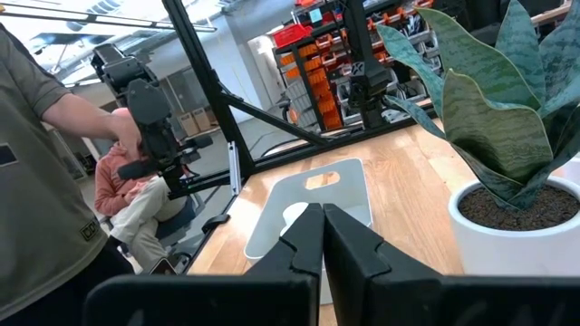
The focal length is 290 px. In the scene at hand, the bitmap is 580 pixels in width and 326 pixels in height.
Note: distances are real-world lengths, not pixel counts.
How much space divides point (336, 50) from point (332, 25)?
0.660 ft

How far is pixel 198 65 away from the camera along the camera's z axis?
742 millimetres

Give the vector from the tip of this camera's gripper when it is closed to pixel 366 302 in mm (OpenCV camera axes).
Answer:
(5, 9, -50)

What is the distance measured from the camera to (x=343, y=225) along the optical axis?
83mm

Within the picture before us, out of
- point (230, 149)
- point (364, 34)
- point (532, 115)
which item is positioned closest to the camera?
point (532, 115)

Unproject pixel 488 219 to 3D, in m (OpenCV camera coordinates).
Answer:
(0.163, 0.046, 0.241)

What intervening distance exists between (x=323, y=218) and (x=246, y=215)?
51.9 centimetres

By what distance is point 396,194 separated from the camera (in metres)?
0.466

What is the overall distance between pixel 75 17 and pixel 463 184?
4587mm

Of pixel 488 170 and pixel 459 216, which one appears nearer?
pixel 488 170

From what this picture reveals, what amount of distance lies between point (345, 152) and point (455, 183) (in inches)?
12.18

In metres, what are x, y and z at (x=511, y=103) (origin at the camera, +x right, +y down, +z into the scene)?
(0.139, -0.039, 0.184)

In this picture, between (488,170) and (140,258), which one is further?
(140,258)

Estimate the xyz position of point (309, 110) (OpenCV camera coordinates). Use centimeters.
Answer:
(17.6, -54.4, 292.4)

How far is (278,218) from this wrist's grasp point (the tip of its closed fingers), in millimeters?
321

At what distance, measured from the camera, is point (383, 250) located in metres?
0.068

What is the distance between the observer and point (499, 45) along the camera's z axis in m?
0.215

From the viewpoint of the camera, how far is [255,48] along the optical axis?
4685mm

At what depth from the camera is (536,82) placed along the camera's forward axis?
0.670 feet

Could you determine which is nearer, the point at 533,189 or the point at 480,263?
the point at 533,189

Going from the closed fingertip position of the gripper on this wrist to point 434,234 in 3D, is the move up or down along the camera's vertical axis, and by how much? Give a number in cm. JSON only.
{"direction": "down", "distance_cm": 6.7}

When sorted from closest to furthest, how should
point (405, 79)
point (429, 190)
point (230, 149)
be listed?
1. point (429, 190)
2. point (230, 149)
3. point (405, 79)

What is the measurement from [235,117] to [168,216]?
1.239 m

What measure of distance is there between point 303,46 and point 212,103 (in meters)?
2.154

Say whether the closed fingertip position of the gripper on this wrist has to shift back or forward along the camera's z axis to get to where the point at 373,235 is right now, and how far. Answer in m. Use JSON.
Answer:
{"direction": "back", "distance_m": 0.033}

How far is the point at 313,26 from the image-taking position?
2.663m

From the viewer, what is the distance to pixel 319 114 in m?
2.831
